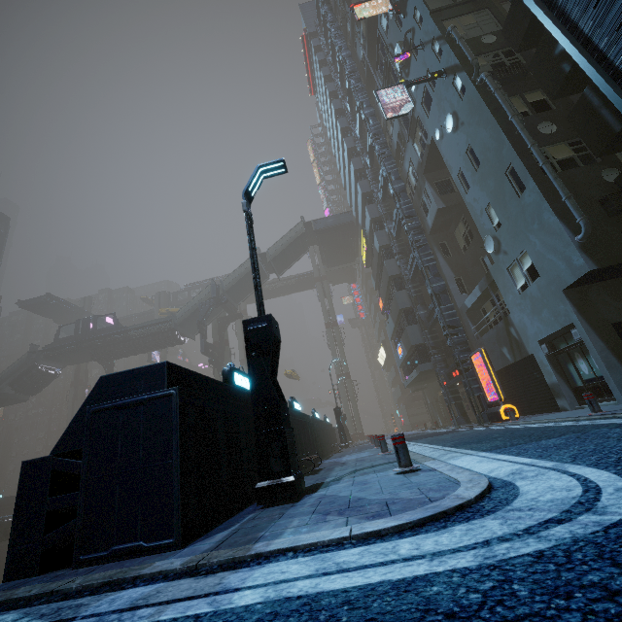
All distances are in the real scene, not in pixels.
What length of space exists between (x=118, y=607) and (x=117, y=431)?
6.73ft

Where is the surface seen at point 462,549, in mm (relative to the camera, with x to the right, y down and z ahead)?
(869, 1372, 1788)

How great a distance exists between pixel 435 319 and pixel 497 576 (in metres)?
20.0

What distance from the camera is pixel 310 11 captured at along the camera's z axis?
41.2m

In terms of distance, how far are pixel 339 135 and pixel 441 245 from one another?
19.5 metres

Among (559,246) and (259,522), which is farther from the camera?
(559,246)

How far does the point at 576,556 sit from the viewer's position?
1.46 m

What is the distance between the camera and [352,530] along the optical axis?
8.21ft

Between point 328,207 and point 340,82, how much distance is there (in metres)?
35.2

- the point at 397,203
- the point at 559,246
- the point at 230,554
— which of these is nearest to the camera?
the point at 230,554

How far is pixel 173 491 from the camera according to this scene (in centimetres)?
333

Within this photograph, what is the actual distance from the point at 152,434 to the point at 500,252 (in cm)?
1574

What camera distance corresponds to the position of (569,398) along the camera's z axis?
12.3 m

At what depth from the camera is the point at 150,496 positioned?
335 centimetres

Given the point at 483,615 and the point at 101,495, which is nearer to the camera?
the point at 483,615

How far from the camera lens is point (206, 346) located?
3666cm

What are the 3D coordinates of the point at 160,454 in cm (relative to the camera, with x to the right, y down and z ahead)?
(-169, 161, 349)

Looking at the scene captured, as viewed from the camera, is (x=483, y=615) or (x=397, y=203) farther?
(x=397, y=203)

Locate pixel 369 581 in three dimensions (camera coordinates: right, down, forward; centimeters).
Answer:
(31, 142, 163)

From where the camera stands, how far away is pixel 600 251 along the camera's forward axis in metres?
9.99

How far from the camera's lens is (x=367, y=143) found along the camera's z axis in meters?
27.0

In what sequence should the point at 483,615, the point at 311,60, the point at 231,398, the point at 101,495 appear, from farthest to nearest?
the point at 311,60, the point at 231,398, the point at 101,495, the point at 483,615

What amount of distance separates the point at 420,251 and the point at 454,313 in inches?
177
